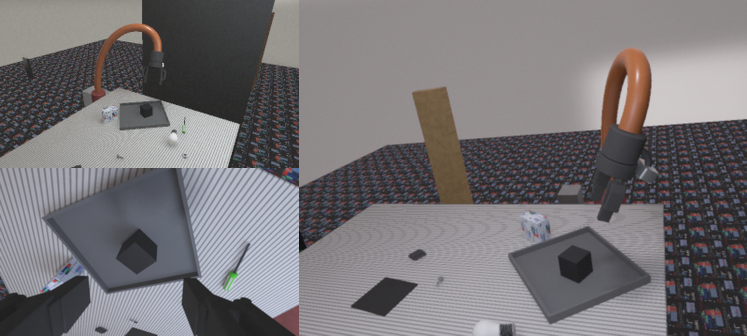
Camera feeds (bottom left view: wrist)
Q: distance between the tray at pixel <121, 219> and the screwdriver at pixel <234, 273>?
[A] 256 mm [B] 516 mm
A
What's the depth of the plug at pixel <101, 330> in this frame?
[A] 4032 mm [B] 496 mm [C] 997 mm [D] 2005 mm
B
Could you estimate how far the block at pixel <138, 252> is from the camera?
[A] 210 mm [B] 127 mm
A
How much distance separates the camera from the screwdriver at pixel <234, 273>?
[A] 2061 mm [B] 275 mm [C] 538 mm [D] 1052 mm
B
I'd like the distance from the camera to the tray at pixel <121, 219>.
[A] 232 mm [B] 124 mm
A
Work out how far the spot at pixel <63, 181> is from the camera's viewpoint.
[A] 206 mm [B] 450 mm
A
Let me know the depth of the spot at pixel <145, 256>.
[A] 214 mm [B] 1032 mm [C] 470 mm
A
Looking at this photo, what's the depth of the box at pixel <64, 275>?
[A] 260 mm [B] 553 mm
A
